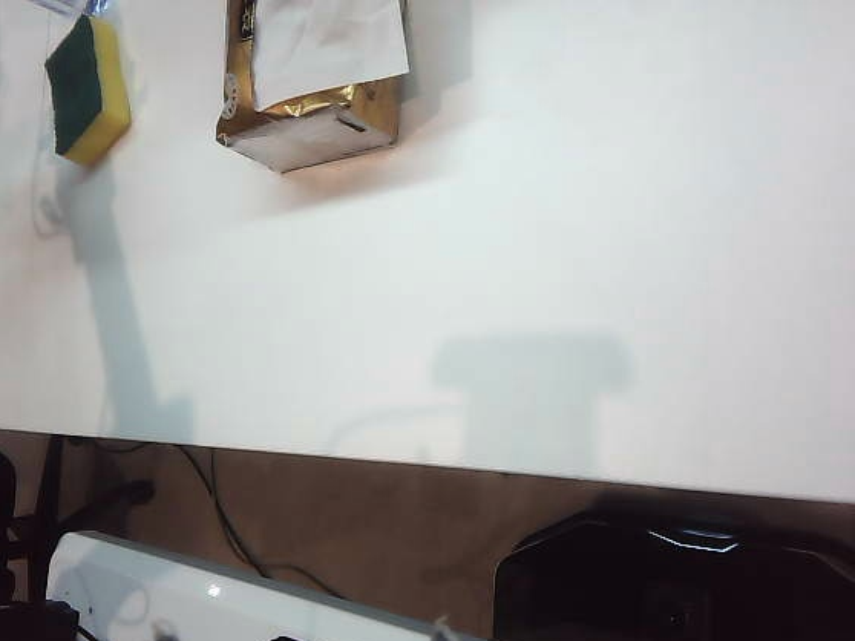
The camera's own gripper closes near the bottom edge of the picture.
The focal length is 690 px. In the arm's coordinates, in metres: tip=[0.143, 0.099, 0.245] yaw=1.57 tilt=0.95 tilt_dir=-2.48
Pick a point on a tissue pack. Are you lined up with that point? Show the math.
Tissue pack: at (345, 121)
Spot straight below the gripper: (743, 539)
Offset right in the picture ≈ -0.167 m
Offset up in the picture ≈ 0.202 m
Picture right, in the arm's axes = (cos(yaw), sin(yaw)) = (cos(1.57), sin(1.57)) = (0.001, 1.000)
Picture up, in the arm's axes = (-sin(yaw), cos(yaw)) = (-1.000, 0.001)
Move = offset right × picture right + offset up × picture up = -0.167 × (0.001, 1.000) + 0.202 × (-1.000, 0.001) = (-0.202, -0.167) m
Goal = tip + move = (0.143, 0.099) + (-0.202, -0.167) = (-0.059, -0.068) m
Distance to move = √((-0.202)² + (-0.167)²) = 0.262 m
Lined up (within 0.02 m)? 0.262 ≥ 0.02, so no
